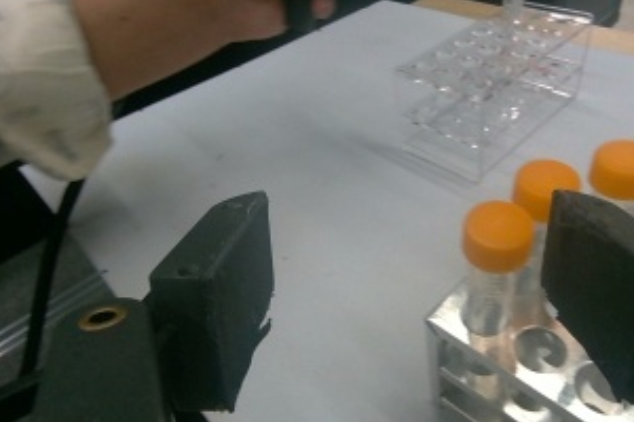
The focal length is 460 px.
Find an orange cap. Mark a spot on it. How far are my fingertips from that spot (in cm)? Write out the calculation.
Where the fingertips would meet: pixel (411, 254), depth ≈ 11.2 cm
Orange cap: pixel (499, 226), depth ≈ 13.6 cm
Ahead = object depth - fingertip depth = 13.6 - 11.2 = 2.4 cm
Right of the fingertips ≈ 2.8 cm
Down from the fingertips ≈ -0.7 cm
Total distance = √(ahead² + right² + down²) = √(2.4² + 2.8² + (-0.7)²) = 3.8 cm
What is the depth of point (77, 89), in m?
0.261
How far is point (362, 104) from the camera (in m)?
0.449
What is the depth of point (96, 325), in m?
0.066
